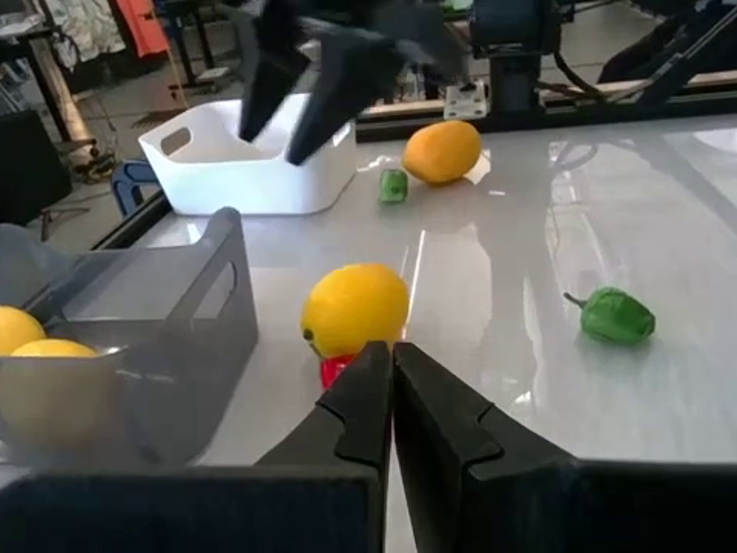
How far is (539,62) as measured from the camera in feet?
1.830

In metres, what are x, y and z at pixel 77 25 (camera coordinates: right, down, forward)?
(-2.396, -2.067, 3.980)

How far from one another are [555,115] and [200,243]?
43.9 centimetres

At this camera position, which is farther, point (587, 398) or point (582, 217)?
point (582, 217)

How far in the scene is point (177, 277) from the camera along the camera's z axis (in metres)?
0.323

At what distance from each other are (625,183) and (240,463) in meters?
0.382

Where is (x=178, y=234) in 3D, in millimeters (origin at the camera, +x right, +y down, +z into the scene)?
(-183, -41, 472)

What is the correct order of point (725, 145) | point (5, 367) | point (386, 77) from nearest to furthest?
1. point (5, 367)
2. point (386, 77)
3. point (725, 145)

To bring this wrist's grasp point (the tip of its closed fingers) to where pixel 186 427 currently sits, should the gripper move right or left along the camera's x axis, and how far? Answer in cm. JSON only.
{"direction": "left", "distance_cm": 9.3}

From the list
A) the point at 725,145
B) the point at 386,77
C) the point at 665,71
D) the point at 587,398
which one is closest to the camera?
the point at 587,398

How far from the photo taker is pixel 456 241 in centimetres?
38.8

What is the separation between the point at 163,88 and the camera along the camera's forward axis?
470.1 centimetres

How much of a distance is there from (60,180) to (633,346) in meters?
3.693

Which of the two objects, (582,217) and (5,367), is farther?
(582,217)

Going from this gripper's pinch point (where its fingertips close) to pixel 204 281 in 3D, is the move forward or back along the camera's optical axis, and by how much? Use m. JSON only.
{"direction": "forward", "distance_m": 0.136}

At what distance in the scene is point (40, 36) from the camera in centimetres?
335.7

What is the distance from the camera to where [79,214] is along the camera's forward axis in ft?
9.736

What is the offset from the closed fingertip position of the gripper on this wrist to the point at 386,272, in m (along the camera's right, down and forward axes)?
(0.004, -0.022, 0.176)

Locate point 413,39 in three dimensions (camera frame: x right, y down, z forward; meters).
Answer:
(0.021, -0.112, 0.235)

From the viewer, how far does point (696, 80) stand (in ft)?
1.908

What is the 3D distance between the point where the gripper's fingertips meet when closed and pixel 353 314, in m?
0.159

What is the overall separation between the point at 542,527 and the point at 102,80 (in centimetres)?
514.1

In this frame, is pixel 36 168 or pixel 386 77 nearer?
pixel 386 77

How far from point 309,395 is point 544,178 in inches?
12.37

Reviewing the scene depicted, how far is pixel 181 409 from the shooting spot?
0.228m

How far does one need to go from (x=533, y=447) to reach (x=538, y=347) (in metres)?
0.230

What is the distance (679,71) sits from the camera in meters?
0.532
